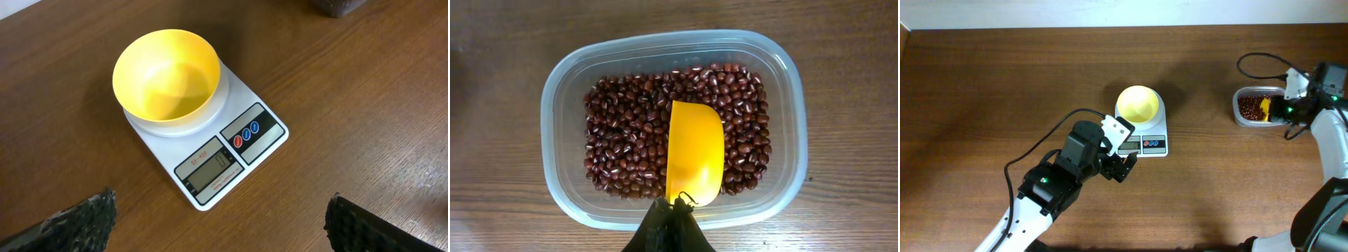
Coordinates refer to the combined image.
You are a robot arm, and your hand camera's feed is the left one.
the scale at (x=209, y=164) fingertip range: 0.18 meters.
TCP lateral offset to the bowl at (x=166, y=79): 0.08 meters left.
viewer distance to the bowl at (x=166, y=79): 0.30 meters.
